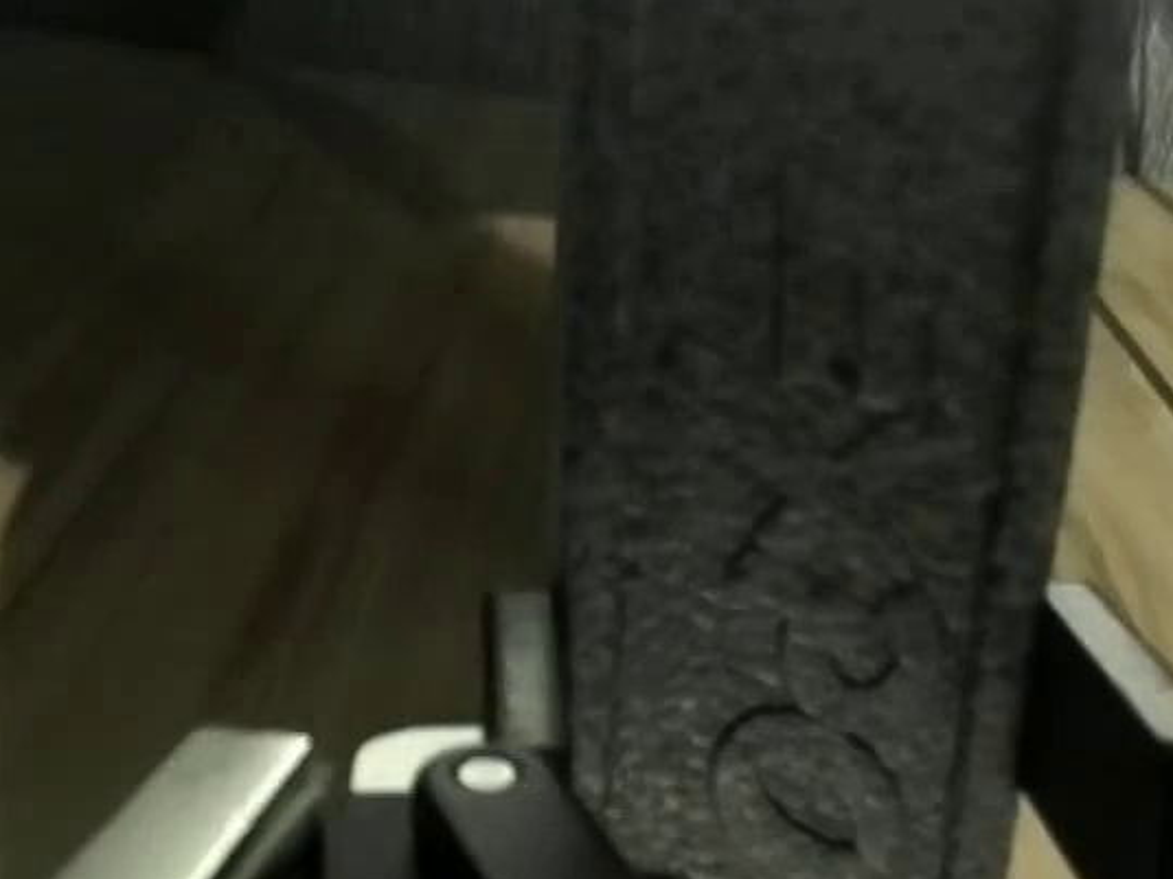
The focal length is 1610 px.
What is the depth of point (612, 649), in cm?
15.6
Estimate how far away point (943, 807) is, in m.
0.157
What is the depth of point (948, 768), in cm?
15.7
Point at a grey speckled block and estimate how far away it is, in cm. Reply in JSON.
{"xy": [849, 80], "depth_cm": 13.8}
